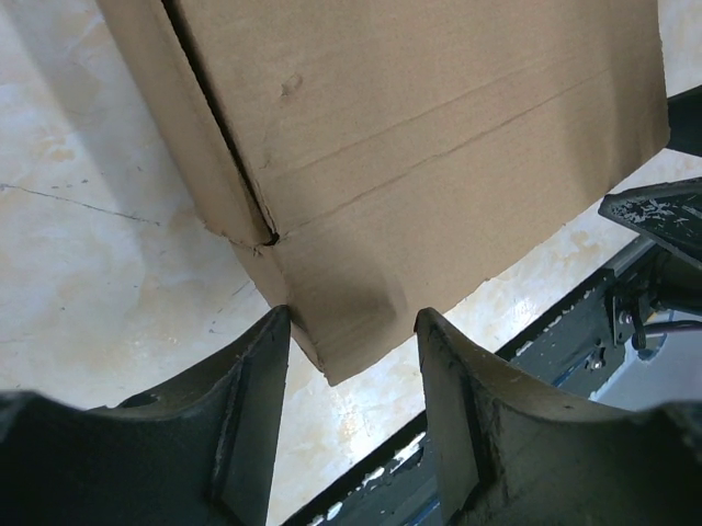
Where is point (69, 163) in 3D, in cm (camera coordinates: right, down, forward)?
(-10.2, -3.5, 15.0)

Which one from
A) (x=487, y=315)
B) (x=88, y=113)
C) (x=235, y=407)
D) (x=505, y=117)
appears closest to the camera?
(x=235, y=407)

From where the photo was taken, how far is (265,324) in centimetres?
12.7

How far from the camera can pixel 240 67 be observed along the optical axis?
116 mm

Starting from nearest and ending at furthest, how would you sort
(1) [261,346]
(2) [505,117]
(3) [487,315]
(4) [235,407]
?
1. (4) [235,407]
2. (1) [261,346]
3. (2) [505,117]
4. (3) [487,315]

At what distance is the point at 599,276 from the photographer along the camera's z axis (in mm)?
398

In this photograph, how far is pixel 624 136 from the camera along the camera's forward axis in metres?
0.224

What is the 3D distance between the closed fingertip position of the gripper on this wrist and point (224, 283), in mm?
74

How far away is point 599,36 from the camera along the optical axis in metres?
0.199

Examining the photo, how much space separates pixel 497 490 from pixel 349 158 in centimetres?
10.1

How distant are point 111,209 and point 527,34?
179 mm

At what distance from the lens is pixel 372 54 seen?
137 millimetres

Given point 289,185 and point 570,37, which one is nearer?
point 289,185

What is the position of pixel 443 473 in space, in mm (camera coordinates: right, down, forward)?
(22, 54, 110)

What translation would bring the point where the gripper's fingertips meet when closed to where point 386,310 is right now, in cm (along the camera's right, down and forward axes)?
(1.0, -0.2, 0.4)

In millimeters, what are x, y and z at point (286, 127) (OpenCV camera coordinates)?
(-20, -40, 125)

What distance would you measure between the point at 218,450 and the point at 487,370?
0.056 meters

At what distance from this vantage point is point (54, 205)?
15.0 cm

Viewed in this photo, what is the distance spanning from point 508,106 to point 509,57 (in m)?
0.019

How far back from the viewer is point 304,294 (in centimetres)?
13.6

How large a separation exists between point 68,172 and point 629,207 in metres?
0.249

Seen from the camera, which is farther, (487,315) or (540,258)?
(540,258)

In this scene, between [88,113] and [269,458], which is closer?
[269,458]

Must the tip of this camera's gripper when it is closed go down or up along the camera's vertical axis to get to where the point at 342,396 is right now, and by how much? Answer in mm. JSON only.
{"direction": "down", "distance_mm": 57}

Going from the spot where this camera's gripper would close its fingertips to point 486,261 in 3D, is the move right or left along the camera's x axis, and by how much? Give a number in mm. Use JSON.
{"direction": "right", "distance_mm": 53}

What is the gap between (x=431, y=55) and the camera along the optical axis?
149 mm

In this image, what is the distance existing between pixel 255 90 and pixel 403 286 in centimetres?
8.1
